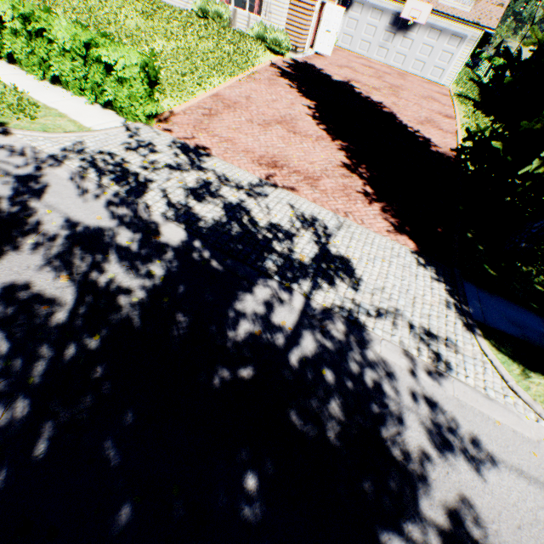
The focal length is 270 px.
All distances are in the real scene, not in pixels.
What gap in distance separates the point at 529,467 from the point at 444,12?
2588 centimetres

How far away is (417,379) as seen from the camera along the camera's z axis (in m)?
4.61

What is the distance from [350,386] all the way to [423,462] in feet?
4.30

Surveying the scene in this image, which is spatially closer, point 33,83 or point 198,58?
point 33,83

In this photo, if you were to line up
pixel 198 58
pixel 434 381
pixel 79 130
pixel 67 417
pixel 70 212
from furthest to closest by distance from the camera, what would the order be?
pixel 198 58 → pixel 79 130 → pixel 70 212 → pixel 434 381 → pixel 67 417

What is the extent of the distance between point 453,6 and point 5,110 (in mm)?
25806

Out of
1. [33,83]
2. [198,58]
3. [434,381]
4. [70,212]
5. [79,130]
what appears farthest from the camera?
[198,58]

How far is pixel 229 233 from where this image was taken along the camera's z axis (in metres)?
5.95

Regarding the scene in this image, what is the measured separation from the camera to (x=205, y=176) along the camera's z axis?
7277mm

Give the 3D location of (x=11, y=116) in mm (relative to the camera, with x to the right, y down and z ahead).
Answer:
(-6667, -3970, 6961)

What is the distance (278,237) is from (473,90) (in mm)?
24885

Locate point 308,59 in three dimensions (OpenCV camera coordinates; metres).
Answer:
(2.15, -12.68, 16.20)

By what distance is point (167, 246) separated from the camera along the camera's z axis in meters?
5.34

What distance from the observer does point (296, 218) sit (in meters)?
6.96

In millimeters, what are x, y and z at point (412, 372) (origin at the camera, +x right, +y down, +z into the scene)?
(2416, 1730, 4672)

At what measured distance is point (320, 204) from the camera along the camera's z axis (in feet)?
25.4

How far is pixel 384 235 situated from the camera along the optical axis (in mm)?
7414

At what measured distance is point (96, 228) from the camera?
5.23 m

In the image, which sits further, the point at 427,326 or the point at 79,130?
the point at 79,130

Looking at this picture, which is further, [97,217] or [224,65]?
[224,65]

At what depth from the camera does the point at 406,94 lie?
15.7 metres

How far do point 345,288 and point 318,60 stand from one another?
56.1 ft

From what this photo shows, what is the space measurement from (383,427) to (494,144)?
5932mm
